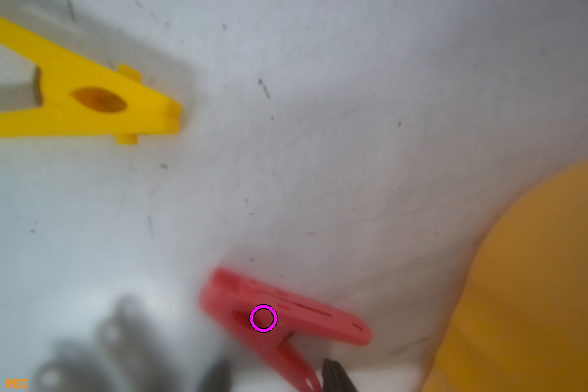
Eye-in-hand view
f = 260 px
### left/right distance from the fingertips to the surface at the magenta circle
Left 0.5cm

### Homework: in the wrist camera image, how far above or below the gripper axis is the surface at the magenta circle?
Up 3.1cm

